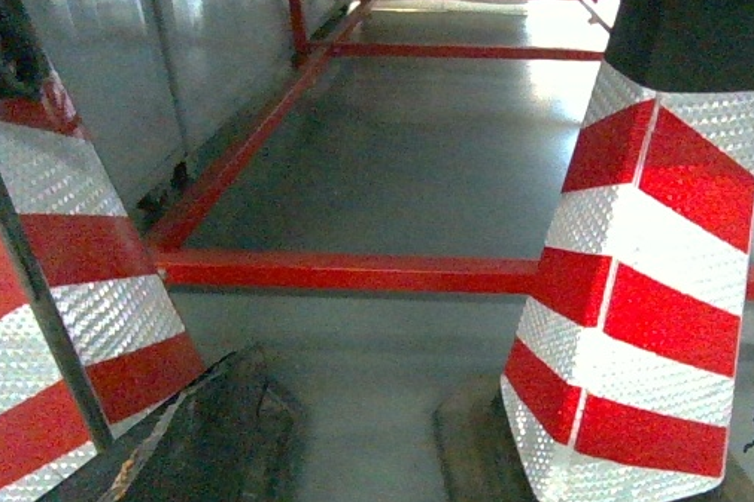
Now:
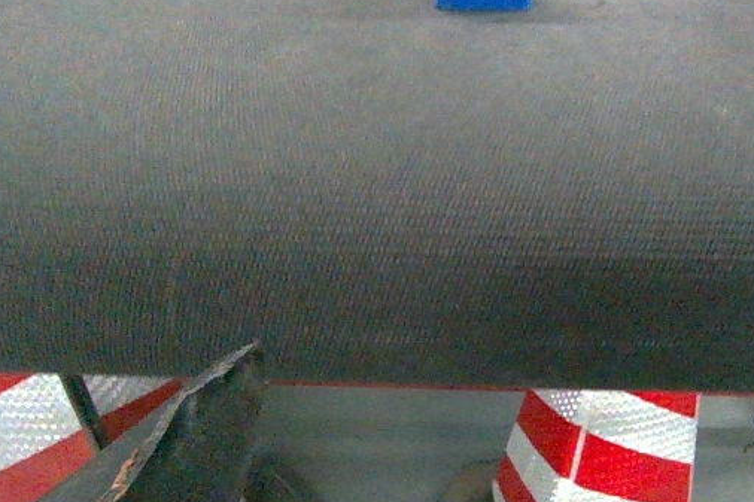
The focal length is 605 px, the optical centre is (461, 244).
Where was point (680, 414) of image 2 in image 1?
[730, 245]
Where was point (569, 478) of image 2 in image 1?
[597, 326]
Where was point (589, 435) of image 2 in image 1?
[622, 267]
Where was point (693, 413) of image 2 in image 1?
[745, 246]
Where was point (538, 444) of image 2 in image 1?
[557, 305]
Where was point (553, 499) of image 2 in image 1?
[577, 358]
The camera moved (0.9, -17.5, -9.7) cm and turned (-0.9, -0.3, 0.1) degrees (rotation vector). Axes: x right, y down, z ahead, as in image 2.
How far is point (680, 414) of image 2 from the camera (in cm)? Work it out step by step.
Match in image 1: (730, 245)
Lens distortion: small
Corrected for the turn = (730, 245) rotated by (0.9, 0.3, -0.1) degrees = (734, 235)
Disparity in y = 235 − 414 = -179 px
Pixels from centre = 235 − 244 = -9 px
Depth = (focal length × move down − pixels from centre × move ahead) / disparity = (605 × (-17.5) − (-9) × (-9.7)) / (-179) = (-10587.5 − 87.3) / (-179) = -10674.8 / (-179) = 59.6 cm
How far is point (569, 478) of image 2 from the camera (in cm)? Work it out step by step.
Match in image 1: (597, 326)
Lens distortion: small
Corrected for the turn = (597, 326) rotated by (0.9, 0.3, -0.1) degrees = (600, 316)
Disparity in y = 316 − 478 = -162 px
Pixels from centre = 316 − 244 = 72 px
Depth = (focal length × move down − pixels from centre × move ahead) / disparity = (605 × (-17.5) − 72 × (-9.7)) / (-162) = (-10587.5 − (-698.4)) / (-162) = -9889.1 / (-162) = 61.0 cm
